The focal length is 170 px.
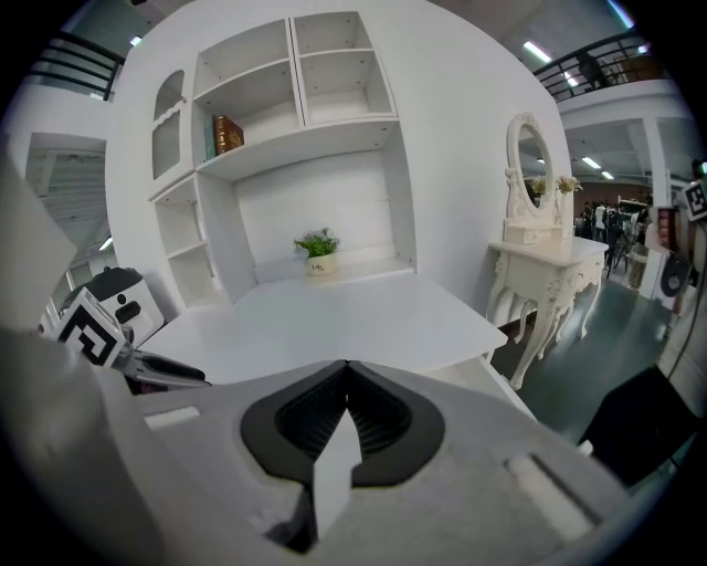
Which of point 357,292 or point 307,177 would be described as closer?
point 357,292

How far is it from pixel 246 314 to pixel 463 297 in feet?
3.56

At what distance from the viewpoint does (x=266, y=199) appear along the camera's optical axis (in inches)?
25.68

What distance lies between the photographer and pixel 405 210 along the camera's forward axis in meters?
0.54

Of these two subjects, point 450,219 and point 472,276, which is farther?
point 472,276

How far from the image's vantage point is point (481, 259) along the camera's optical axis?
0.82m

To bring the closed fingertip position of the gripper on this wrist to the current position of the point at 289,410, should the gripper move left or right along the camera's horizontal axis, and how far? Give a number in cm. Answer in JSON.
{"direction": "left", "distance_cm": 1.8}

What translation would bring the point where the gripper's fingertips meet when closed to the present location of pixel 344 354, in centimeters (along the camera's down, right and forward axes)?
(7.1, -0.6, 15.9)

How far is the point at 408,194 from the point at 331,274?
402 mm

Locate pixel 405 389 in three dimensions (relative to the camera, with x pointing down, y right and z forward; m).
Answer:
(0.051, 0.025, 0.068)

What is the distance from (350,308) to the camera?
406 mm

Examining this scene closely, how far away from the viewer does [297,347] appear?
0.30m

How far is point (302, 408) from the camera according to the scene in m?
0.06

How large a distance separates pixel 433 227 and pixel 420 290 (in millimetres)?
472

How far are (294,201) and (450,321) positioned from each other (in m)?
0.72

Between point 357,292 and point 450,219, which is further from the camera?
point 450,219

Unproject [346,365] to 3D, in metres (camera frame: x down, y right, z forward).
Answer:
(0.053, -0.004, 0.098)

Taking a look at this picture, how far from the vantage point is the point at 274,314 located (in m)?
0.43

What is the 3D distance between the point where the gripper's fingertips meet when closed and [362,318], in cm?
25.4

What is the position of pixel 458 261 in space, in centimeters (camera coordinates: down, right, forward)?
(-10.4, 58.4, 81.8)

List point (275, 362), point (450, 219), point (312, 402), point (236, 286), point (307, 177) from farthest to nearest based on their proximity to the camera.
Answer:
point (450, 219), point (307, 177), point (236, 286), point (275, 362), point (312, 402)

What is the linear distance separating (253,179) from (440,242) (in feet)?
3.07

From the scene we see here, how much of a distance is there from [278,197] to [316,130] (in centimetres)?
34.5

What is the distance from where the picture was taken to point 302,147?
0.48 m

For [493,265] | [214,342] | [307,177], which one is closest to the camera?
[214,342]

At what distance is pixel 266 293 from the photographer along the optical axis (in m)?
0.61

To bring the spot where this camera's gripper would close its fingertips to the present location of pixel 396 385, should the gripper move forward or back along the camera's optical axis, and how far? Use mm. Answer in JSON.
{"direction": "back", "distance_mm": 34}
